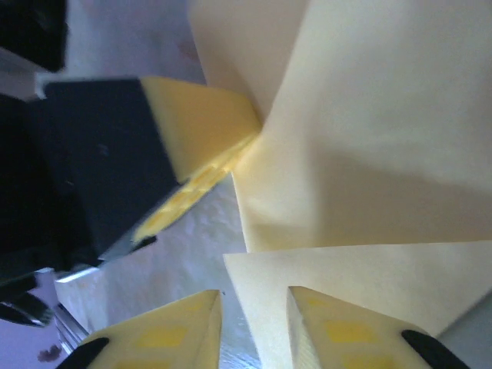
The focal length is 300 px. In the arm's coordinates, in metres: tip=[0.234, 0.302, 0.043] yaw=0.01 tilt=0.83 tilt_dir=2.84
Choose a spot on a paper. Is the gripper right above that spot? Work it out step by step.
Paper: pixel (369, 154)
Going straight down, the gripper lands at: (310, 268)
Error right in the image ≈ 0.020 m
Error up in the image ≈ 0.045 m
Image right, in the arm's axes = (cos(yaw), sin(yaw)) = (cos(0.01), sin(0.01)) = (1.000, 0.010)
Image up, in the arm's axes = (-sin(yaw), cos(yaw)) = (-0.010, 1.000)
Move = error right × image right + error up × image up = 0.020 × (1.000, 0.010) + 0.045 × (-0.010, 1.000) = (0.020, 0.045) m
Goal = tip + move = (0.234, 0.302) + (0.020, 0.045) = (0.254, 0.347) m
Distance to move = √(0.020² + 0.045²) = 0.049 m
Lined up (within 0.02 m)? 0.049 ≥ 0.02, so no
